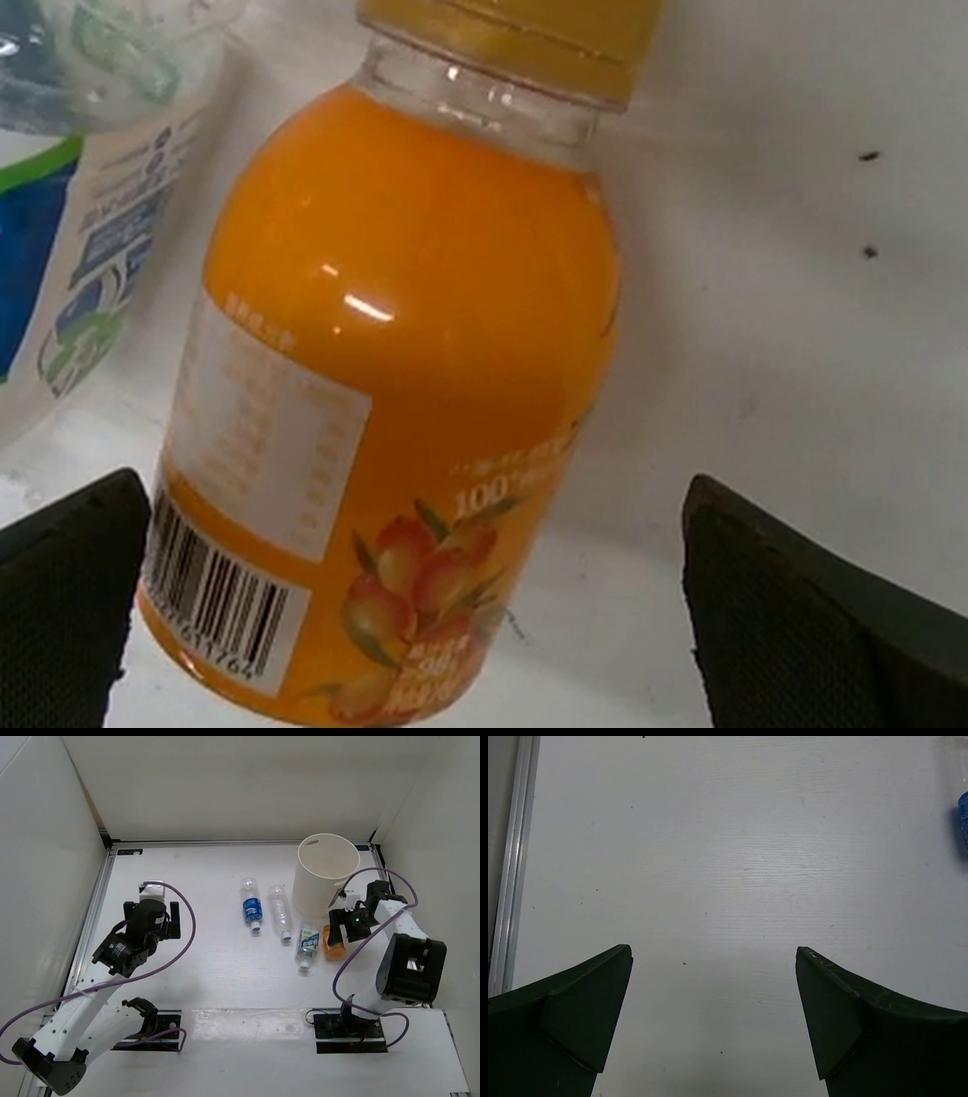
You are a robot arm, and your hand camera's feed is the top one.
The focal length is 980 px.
Depth comparison between pixel <775, 552> and pixel <314, 513>: which is farther? Reply in plain English.
Answer:
Farther: pixel <314, 513>
What's the camera depth reading for the orange bottle seen at <403, 371>? Reply in plain English.
Answer:
About 124 millimetres.
Say the depth of pixel <642, 520>. Reply in plain English.
Answer:
It's roughly 203 millimetres from the lens.
From the camera, how far is pixel <649, 288>? Reply in plain English.
Answer:
It's 176 millimetres away.
How far into the scene is pixel <100, 559>, counting from the camera? Reply in plain English.
Answer:
It's roughly 128 millimetres from the lens.
